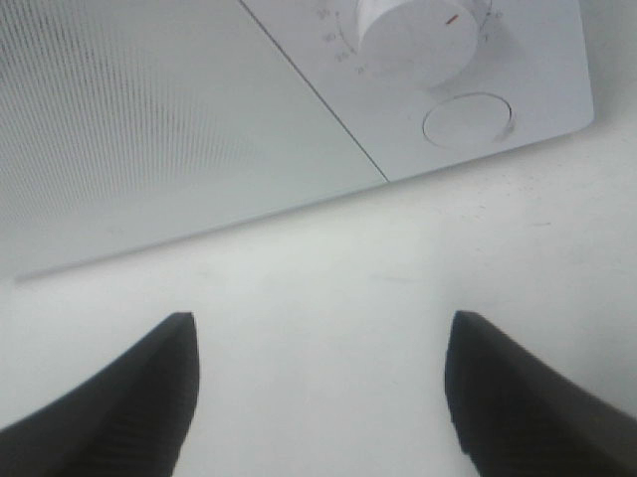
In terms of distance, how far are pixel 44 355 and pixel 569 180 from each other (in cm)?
35.0

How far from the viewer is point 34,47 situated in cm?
17.3

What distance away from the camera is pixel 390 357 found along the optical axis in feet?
0.739

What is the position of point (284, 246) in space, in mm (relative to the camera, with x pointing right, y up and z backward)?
(-20, -16, -290)

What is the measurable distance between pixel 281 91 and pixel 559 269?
0.134 m

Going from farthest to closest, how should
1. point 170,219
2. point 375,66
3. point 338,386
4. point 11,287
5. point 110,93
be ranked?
point 11,287 > point 170,219 > point 338,386 > point 110,93 > point 375,66

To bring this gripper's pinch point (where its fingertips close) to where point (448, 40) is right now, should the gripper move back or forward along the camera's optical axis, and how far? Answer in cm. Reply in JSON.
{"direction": "forward", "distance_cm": 2.7}

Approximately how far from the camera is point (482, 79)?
7.15 inches

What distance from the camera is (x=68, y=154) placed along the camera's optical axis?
22.8 centimetres

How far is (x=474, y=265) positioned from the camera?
0.742 feet

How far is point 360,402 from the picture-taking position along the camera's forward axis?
0.727 feet

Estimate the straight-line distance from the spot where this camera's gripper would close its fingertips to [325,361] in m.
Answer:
0.125

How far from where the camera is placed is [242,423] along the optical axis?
0.246 m

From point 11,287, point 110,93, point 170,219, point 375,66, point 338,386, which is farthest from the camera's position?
point 11,287

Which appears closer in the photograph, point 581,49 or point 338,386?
point 581,49

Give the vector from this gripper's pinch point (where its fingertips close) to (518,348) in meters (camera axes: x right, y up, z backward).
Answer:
(0.040, 0.005, 0.020)

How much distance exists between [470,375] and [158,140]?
0.545 feet

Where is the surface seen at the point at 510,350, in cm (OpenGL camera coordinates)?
(3.8, -2.6, -9.9)

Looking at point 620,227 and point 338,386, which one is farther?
point 338,386

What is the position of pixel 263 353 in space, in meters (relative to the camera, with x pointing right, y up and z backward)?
(-0.029, -0.070, -0.261)

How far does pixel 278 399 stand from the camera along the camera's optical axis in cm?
24.3

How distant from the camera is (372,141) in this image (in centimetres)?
21.4

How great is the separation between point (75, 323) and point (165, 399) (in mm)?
292

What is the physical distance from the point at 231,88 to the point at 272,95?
0.016 m

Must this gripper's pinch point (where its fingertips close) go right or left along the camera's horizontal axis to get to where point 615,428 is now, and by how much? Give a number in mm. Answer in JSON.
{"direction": "right", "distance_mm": 43}

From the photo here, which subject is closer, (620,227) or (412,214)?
(620,227)

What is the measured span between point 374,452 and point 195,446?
98mm
